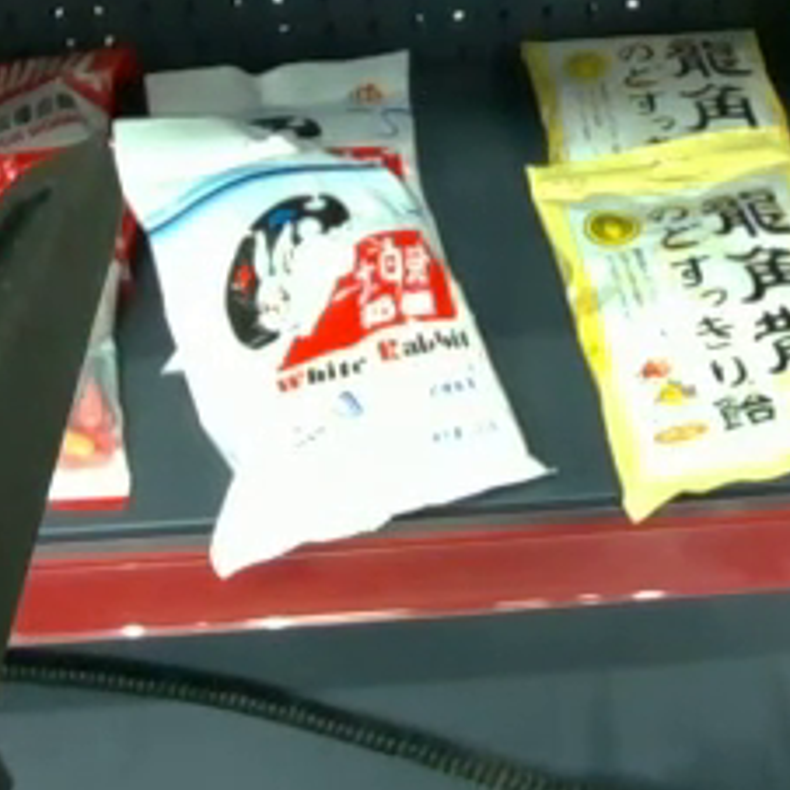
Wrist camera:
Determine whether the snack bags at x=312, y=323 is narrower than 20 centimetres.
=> Yep
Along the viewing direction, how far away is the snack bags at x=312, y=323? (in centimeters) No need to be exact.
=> Approximately 46 centimetres
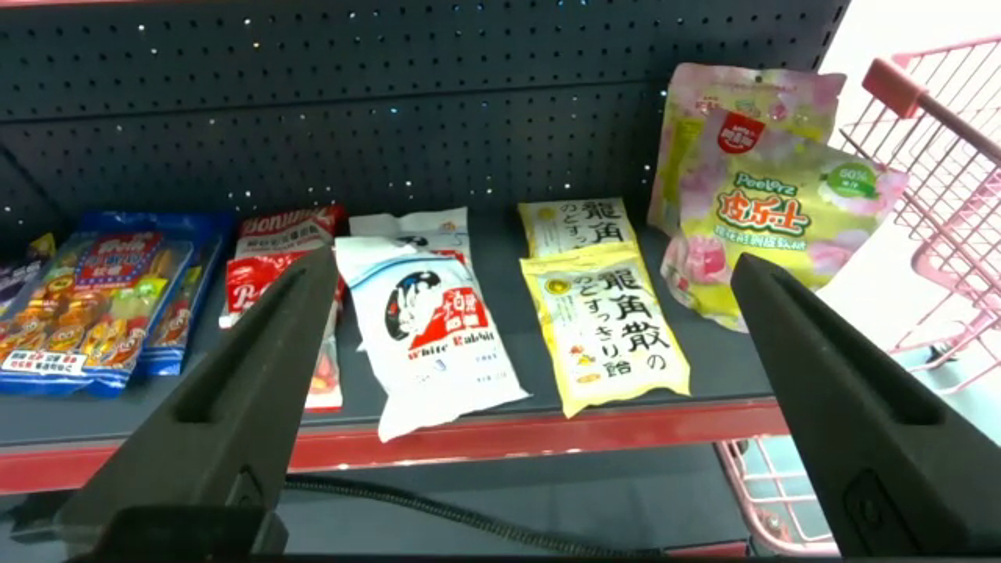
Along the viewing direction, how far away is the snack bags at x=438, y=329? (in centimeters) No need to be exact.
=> Approximately 46 centimetres
